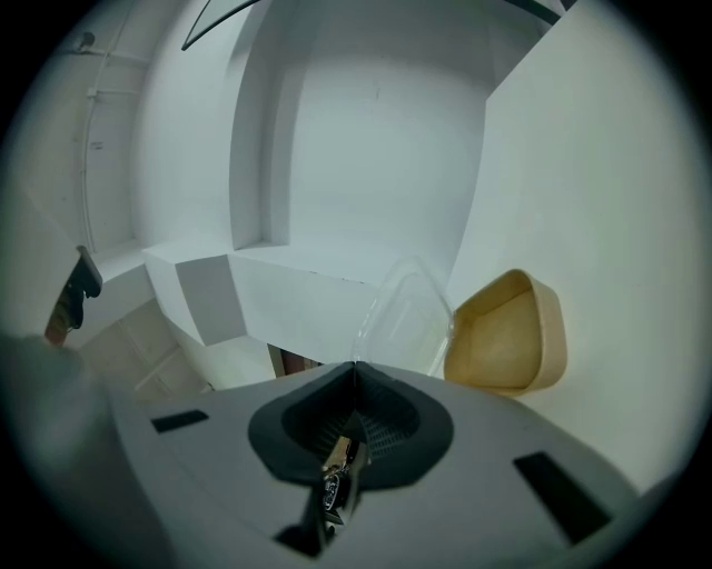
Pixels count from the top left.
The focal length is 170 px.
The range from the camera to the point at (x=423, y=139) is 0.410 metres.
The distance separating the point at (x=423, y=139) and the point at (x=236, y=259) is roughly 0.746 metres.
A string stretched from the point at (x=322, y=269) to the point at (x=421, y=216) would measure 0.361 metres.
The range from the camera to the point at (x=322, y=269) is 0.487 metres.
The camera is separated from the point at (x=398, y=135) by 0.421 metres.
